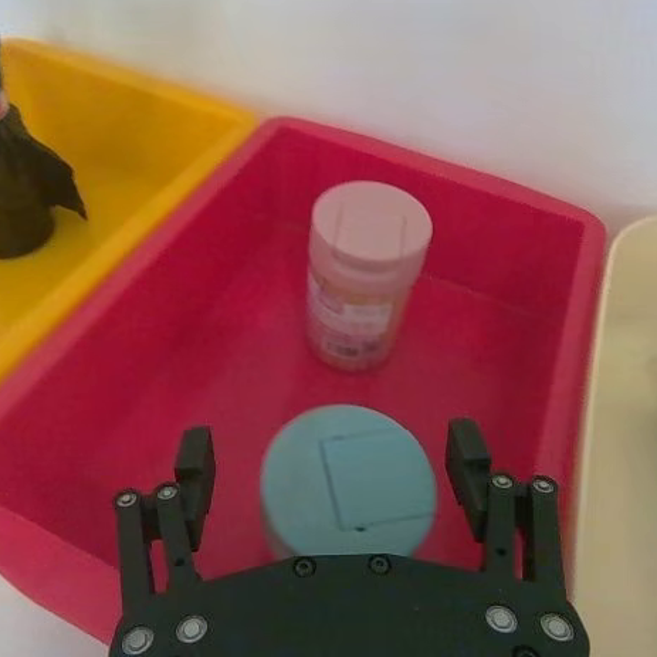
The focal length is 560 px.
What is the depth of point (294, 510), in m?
0.150
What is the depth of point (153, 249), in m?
0.233
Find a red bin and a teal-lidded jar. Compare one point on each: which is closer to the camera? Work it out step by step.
Red bin: at (206, 332), depth: about 28.9 cm
Teal-lidded jar: at (349, 484), depth: about 15.6 cm
Compare the depths: 15.6 < 28.9
Closer: teal-lidded jar
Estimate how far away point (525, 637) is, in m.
0.098
